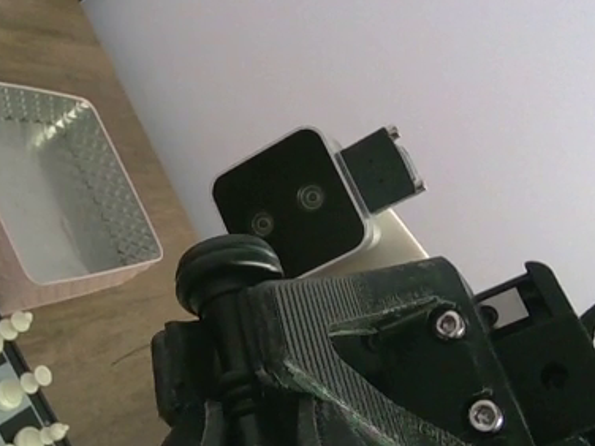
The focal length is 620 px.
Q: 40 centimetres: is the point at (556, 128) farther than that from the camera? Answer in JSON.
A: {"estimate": true}
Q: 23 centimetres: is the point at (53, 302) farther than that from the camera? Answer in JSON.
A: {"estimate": true}
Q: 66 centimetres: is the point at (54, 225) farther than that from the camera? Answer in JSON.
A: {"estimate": false}
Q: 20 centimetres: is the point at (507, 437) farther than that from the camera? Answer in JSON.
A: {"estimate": false}
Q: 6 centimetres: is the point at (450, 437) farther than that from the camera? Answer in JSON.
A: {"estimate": true}
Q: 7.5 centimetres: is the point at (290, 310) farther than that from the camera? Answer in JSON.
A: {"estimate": true}
